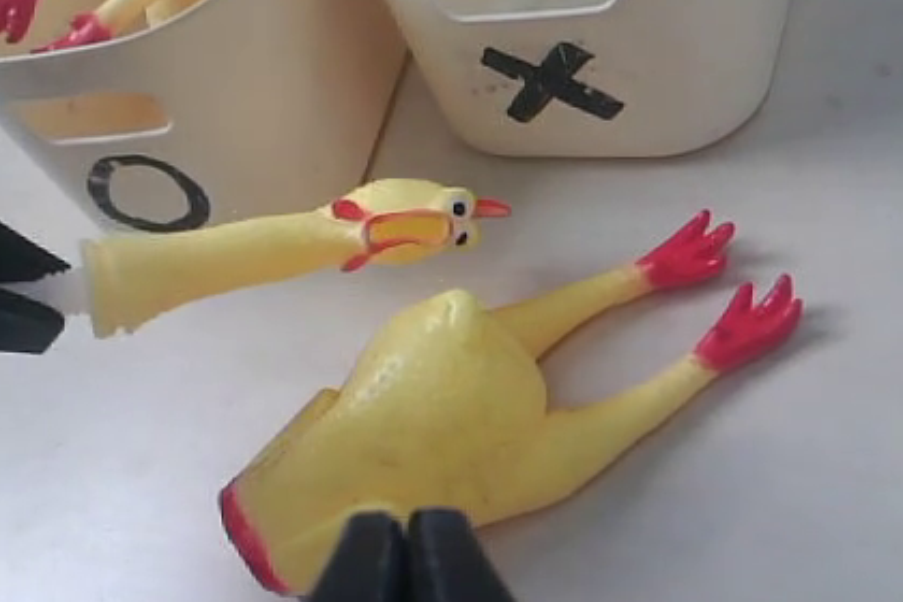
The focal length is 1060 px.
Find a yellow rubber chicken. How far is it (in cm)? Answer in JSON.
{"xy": [439, 420], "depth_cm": 36.8}
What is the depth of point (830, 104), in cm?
46.3
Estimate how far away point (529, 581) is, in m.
0.375
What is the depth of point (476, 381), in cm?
37.3
